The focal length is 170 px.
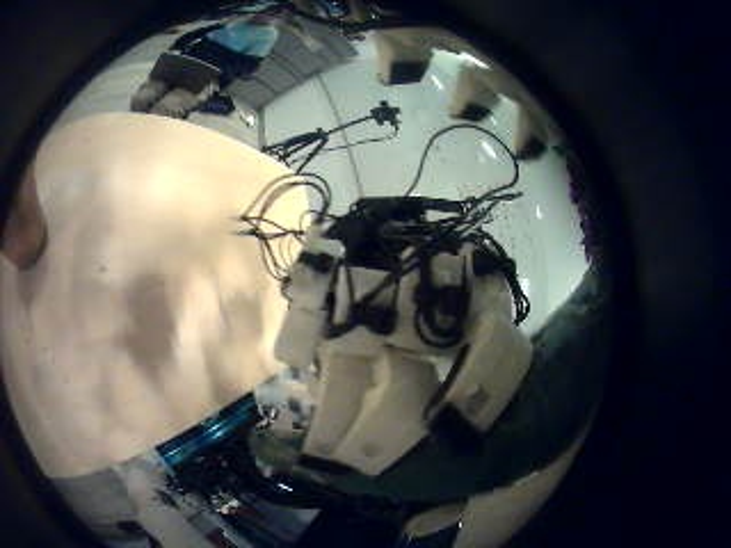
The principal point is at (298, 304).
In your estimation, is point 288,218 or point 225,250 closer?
point 225,250

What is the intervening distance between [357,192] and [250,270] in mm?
938

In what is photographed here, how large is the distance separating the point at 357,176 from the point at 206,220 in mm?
1013

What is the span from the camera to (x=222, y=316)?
38.7cm

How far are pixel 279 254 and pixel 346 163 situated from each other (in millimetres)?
906

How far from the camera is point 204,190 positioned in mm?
338

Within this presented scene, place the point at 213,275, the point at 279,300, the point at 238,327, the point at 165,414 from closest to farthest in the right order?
the point at 165,414 < the point at 213,275 < the point at 238,327 < the point at 279,300

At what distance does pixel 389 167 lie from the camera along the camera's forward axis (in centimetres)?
78.2

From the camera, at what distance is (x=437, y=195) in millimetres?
711

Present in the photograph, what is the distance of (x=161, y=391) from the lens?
248 millimetres

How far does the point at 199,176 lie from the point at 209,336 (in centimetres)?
39.7

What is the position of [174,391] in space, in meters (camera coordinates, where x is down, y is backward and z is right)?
(0.179, -0.271, -0.257)

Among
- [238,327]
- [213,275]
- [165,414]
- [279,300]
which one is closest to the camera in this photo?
[165,414]

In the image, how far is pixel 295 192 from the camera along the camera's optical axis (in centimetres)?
68.0

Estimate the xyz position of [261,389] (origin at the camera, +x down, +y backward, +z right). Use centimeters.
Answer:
(26.3, -48.4, -12.2)

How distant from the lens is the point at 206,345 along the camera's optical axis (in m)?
0.347

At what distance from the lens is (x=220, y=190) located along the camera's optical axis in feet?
1.238

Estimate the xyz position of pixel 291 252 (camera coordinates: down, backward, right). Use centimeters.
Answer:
(-19.8, -63.5, -3.8)

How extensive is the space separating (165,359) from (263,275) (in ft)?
1.136

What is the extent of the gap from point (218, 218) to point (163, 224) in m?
0.144

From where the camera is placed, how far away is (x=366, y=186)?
0.900 m

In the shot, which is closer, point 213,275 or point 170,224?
point 170,224

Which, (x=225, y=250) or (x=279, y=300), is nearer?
(x=225, y=250)
